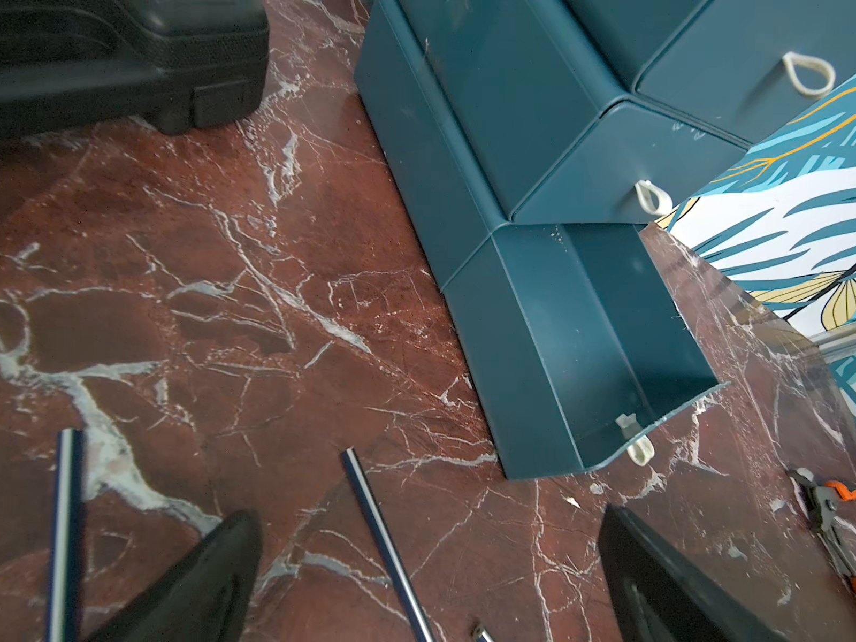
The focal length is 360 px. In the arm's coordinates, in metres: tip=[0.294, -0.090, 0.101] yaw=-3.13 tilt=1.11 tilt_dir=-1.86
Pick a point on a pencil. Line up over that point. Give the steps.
Pencil: at (383, 533)
Where the gripper would land: (326, 538)
Error right in the image: about 0.025 m
Error up in the image: about 0.002 m
Image right, in the arm's axes = (cos(yaw), sin(yaw)) = (cos(-3.13), sin(-3.13)) = (-1.000, -0.012)
Image up, in the arm's axes = (-sin(yaw), cos(yaw)) = (0.012, -1.000)
Move = error right * image right + error up * image up = 0.025 * (-1.000, -0.012) + 0.002 * (0.012, -1.000) = (-0.025, -0.002) m
Target = tip + move = (0.294, -0.090) + (-0.025, -0.002) = (0.269, -0.092) m
Length of the move = sqrt((-0.025)^2 + (-0.002)^2) = 0.025 m
Lined up before the move (within 0.02 m)? 0.025 >= 0.02, so no
